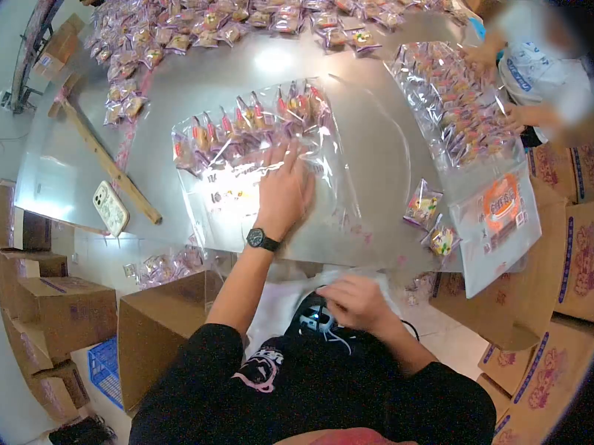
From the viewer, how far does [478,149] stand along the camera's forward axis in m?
0.38

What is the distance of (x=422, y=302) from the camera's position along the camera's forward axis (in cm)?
99.6

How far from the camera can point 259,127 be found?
1.307 feet

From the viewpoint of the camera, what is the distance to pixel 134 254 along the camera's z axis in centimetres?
109.3

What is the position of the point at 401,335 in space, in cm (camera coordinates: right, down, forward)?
(18.2, 19.0, 32.5)

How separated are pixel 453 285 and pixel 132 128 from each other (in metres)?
1.35

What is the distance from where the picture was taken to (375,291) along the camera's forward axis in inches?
13.18

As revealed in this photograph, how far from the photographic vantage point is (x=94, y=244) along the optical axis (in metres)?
1.11

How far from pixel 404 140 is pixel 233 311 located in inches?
19.09

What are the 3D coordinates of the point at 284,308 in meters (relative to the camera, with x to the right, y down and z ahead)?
(-0.025, 0.193, 0.487)

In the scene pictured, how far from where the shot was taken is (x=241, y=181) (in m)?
0.46

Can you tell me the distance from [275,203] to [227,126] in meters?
0.18

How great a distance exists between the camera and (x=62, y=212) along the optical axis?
3.475ft

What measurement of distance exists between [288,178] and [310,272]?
289 mm

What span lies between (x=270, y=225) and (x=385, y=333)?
0.866 ft

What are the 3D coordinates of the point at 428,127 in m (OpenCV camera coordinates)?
(0.327, -0.227, 0.454)

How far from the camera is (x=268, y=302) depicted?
0.50 meters

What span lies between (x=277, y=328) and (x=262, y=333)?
0.04m
